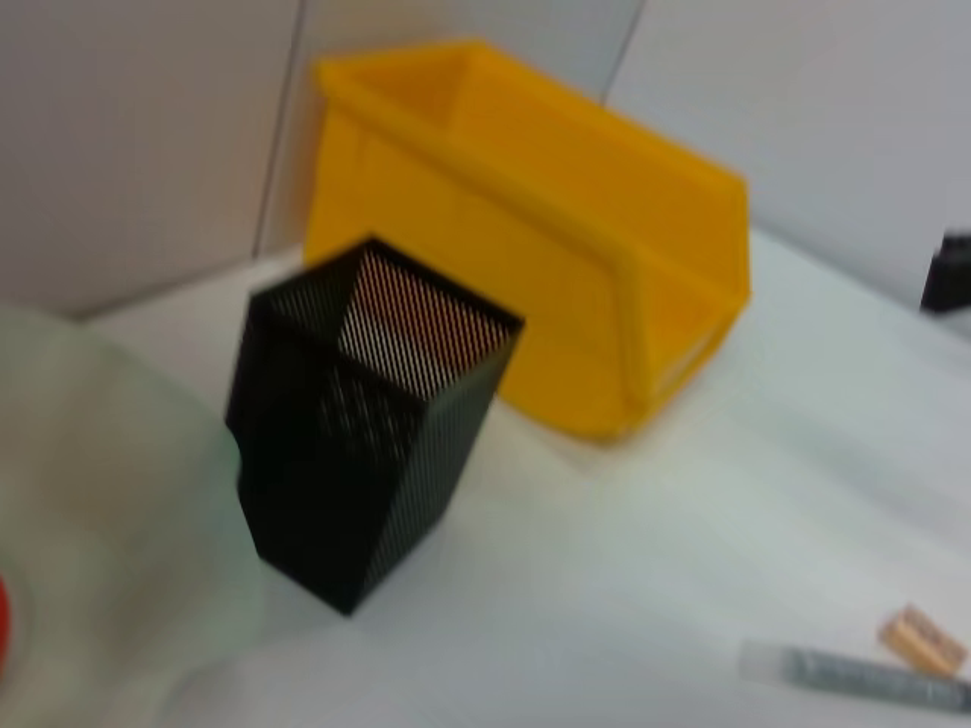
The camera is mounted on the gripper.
Query: Which way should the eraser at pixel (923,640) be pushed to move it toward the middle of the photo, left or right?
A: right B: left
Result: B: left
Query: To pan the camera from the trash can at pixel (531,229) toward the eraser at pixel (923,640), which way should it turn, left or right?
A: left B: right
Result: B: right
